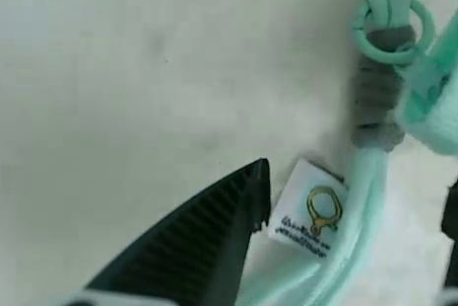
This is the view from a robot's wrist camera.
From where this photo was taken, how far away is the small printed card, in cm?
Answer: 15.6 cm
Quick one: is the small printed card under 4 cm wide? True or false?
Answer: true
